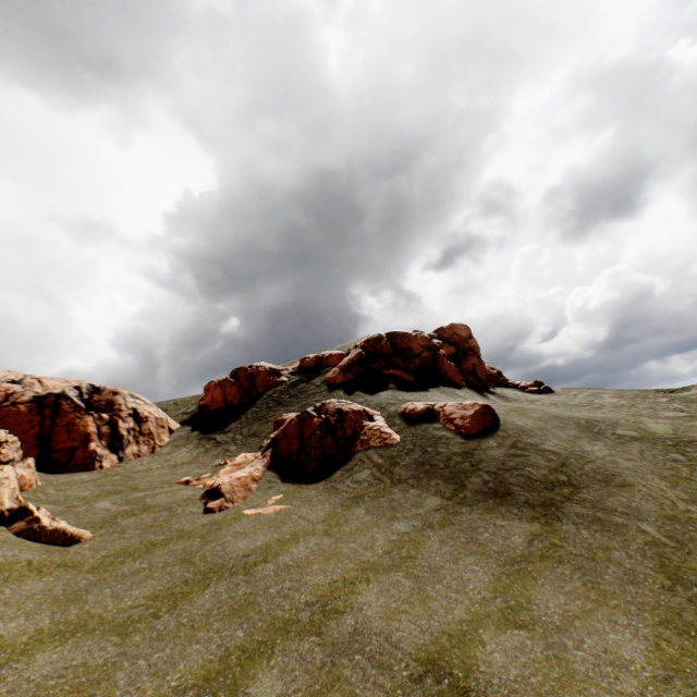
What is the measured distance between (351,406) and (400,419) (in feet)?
9.46

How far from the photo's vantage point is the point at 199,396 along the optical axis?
37.1 m

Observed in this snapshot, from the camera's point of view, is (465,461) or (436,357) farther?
(436,357)

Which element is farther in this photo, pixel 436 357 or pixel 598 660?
pixel 436 357

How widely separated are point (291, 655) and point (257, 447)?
49.3 feet

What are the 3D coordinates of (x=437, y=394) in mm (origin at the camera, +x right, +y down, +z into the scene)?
(6033, 3146, 23688)

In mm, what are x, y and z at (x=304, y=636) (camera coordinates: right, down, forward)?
(-956, 6241, 7551)

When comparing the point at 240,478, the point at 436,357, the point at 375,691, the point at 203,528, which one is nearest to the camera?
the point at 375,691

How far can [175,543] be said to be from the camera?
459 inches

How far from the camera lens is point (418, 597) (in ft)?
28.2

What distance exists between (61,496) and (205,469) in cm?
624

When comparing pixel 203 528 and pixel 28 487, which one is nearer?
pixel 203 528

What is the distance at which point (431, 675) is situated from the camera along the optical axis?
635 centimetres

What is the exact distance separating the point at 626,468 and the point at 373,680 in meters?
13.1

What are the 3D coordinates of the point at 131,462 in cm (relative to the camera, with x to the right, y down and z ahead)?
(-1346, 705, 2159)

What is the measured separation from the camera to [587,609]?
8.02 meters

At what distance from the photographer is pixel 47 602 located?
846 cm

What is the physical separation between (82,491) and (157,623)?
11476mm

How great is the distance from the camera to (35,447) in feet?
63.6

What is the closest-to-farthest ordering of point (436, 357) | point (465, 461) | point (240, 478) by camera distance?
point (465, 461)
point (240, 478)
point (436, 357)

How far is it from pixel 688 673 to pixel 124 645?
1103cm

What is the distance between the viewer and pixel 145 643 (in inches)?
295

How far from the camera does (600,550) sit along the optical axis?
32.4ft
